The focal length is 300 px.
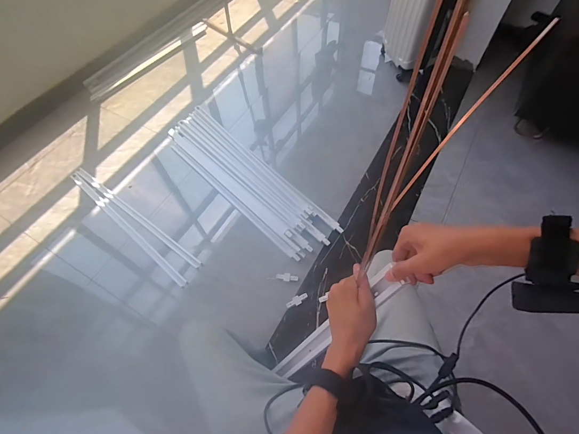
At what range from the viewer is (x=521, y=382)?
1029 millimetres

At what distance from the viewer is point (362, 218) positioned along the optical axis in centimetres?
136.1

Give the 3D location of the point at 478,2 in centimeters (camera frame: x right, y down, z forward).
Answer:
(101.2, -114.6, 162.6)

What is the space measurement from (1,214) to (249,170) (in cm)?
121.6

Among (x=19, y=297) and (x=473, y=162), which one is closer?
(x=19, y=297)

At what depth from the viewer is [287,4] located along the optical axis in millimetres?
2406

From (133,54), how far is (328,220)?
1805mm

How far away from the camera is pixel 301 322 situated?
1154 millimetres

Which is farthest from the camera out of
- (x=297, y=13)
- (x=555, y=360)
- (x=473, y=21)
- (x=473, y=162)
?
(x=297, y=13)

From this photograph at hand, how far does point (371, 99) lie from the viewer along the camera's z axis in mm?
2116

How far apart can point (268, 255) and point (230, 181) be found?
0.456 m

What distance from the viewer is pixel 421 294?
3.831 feet

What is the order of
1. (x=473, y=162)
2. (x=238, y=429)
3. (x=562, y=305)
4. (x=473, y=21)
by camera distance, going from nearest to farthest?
(x=562, y=305) → (x=238, y=429) → (x=473, y=162) → (x=473, y=21)

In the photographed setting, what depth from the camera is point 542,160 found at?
4.976 feet

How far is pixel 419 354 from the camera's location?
52.2cm

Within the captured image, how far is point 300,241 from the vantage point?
130.2 cm

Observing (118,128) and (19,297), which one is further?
(118,128)

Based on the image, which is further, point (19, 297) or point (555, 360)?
point (19, 297)

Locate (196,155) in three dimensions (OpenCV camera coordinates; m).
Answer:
(-0.495, -0.328, 1.615)

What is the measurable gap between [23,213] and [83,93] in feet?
2.705

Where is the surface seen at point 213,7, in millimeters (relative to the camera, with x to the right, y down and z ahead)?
(-552, -1521, 2207)

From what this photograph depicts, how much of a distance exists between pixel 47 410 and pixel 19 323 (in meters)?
0.369

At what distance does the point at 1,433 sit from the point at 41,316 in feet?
1.344
